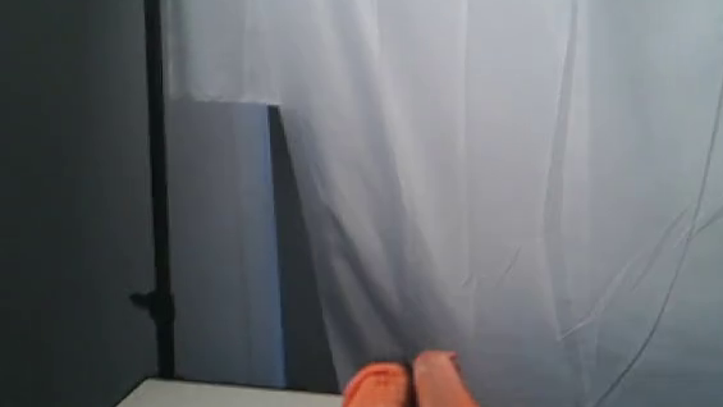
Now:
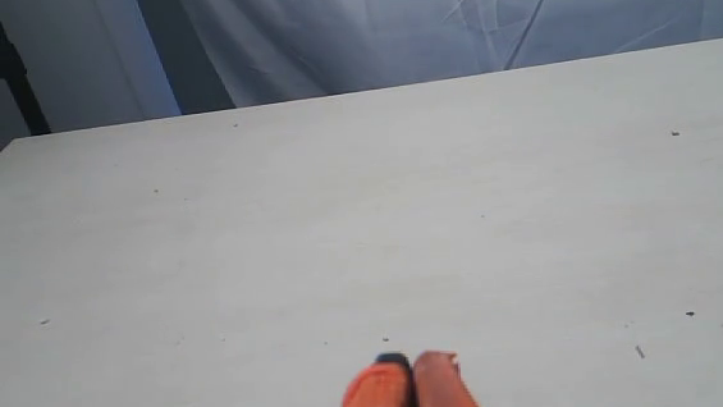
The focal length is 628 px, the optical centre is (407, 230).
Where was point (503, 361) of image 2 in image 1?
out of view
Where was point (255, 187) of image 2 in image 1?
out of view
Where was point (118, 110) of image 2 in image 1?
[232, 348]
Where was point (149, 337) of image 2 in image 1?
out of view
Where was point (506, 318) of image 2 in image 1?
out of view
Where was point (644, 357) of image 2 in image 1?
out of view
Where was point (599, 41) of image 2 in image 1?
[694, 401]
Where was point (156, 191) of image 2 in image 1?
out of view
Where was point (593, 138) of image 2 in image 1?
out of view
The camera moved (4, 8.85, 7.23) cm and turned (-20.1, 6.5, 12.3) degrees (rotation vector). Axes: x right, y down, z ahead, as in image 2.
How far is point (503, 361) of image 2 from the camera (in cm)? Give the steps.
Match in image 1: out of view, so can't triangulate
Depth ~ 34.0 cm
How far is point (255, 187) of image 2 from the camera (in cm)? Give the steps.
Match in image 1: out of view, so can't triangulate
Depth ~ 53.7 cm
